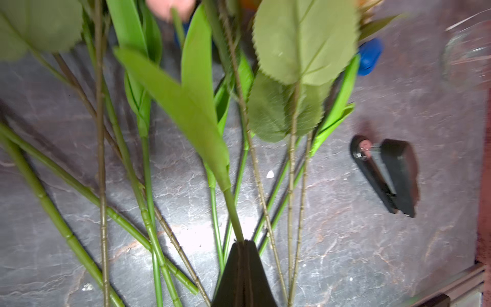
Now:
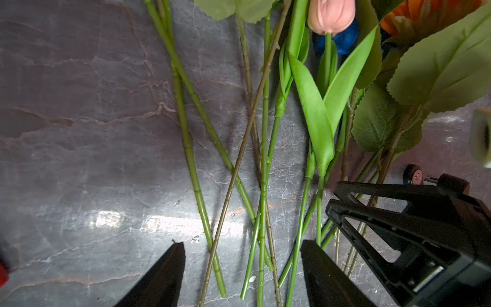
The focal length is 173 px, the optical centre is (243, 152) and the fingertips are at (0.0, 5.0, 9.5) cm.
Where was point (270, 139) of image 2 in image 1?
[142, 163]
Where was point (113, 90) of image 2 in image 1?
out of view
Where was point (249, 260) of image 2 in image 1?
[157, 292]
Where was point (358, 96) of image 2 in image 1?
[246, 86]
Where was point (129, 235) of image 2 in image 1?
out of view
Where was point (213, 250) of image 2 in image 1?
[106, 294]
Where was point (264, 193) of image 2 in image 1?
[147, 220]
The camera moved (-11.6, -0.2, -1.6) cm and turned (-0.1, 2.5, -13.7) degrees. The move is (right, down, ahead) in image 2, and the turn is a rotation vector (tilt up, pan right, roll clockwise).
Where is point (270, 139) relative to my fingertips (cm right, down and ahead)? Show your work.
In image 1: (142, 163)
Lens distortion: small
Corrected for the turn = (142, 163) rotated by (0.1, -2.5, 13.7) degrees = (132, 137)
Disparity in x = 132 - 270 = -138 px
Pixels from centre = 132 - 243 = -111 px
Depth = (focal length * move right - pixels from centre * move ahead) / disparity = (173 * (-11.6) - (-111) * (-1.6)) / (-138) = (-2006.8 - 177.6) / (-138) = -2184.4 / (-138) = 15.8 cm
Right of the camera = (x - centre x) * depth / focal length = (270 - 243) * 15.8 / 173 = 2.5 cm
Down from the camera = (y - centre y) * depth / focal length = (139 - 152) * 15.8 / 173 = -1.2 cm
From the fingertips = (right, down, depth) - fingertips = (2.5, -1.2, 15.8) - (0.0, 5.0, 9.5) = (2.5, -6.2, 6.3) cm
Is that point where the fingertips would close? no
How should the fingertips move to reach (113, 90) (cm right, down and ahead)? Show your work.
In image 1: out of view, so can't triangulate
Depth ≈ 11.7 cm
Right of the camera ≈ -8.8 cm
Down from the camera ≈ -3.9 cm
From the fingertips = (right, down, depth) - fingertips = (-8.8, -3.9, 11.7) - (0.0, 5.0, 9.5) = (-8.8, -8.9, 2.2) cm
Is that point where the fingertips would close? no
